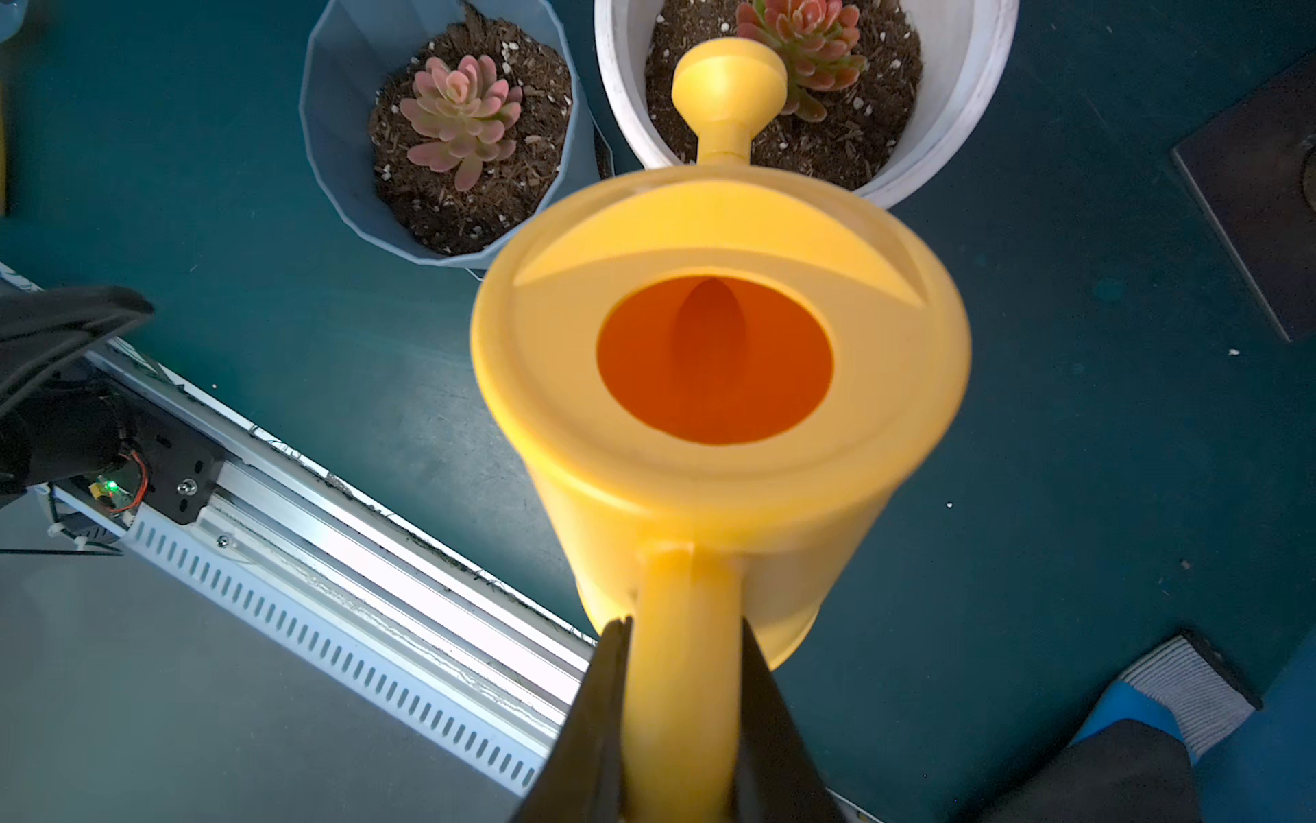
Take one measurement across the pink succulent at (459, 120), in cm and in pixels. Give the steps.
Physical size ~ 6.4 cm
Edge pixels: (431, 169), (494, 64)
Size in the image = sqrt((494 - 431)**2 + (169 - 64)**2) = 122 px
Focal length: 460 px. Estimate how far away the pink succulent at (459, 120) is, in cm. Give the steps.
Distance = focal length * physical size / size in the image = 460 * 6.4 / 122 = 24.1 cm
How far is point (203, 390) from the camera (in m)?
0.38
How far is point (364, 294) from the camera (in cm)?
36.5
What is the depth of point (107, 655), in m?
0.41
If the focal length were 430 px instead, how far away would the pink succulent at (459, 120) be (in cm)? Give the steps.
Distance = focal length * physical size / size in the image = 430 * 6.4 / 122 = 22.6 cm
